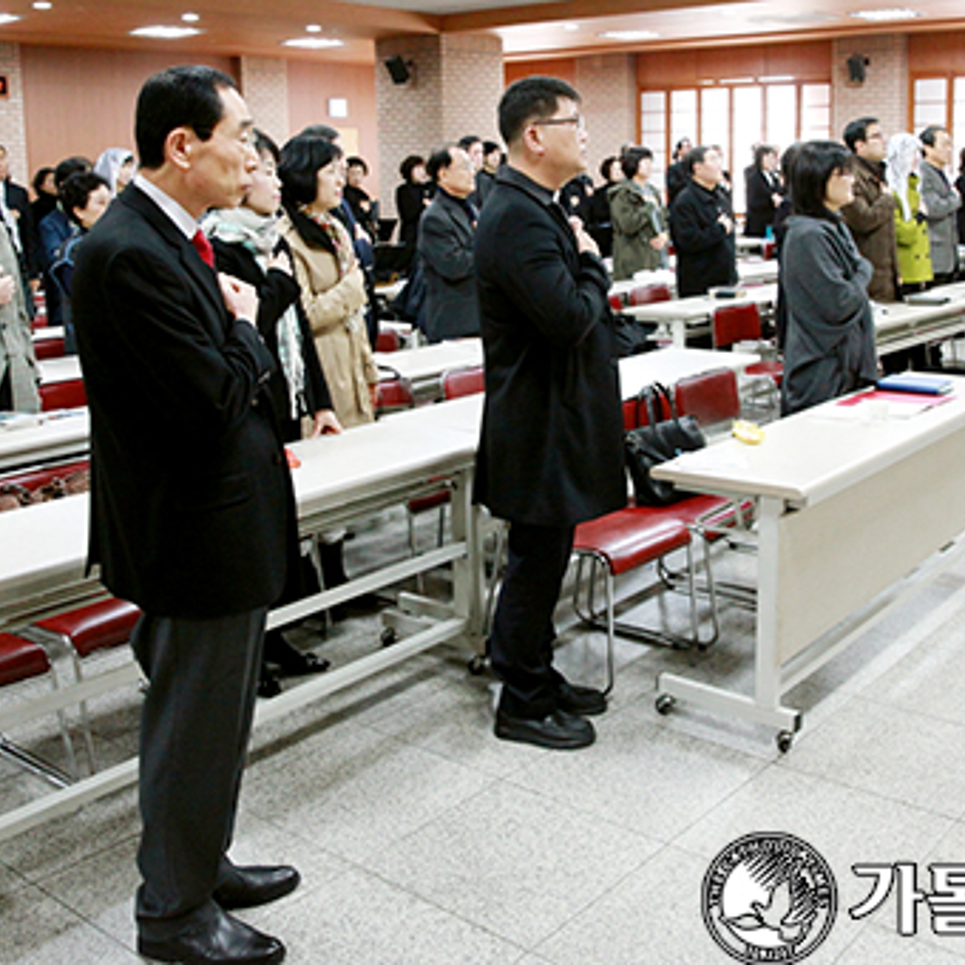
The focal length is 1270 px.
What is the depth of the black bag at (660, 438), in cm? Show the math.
Edge pixels: (671, 394), (637, 504)
Physical span ~ 35.9 cm
Span in pixels = sqrt((671 - 637)**2 + (504 - 394)**2) = 115 px
Depth = focal length * physical span / span in pixels = 1270 * 35.9 / 115 = 396.5 cm
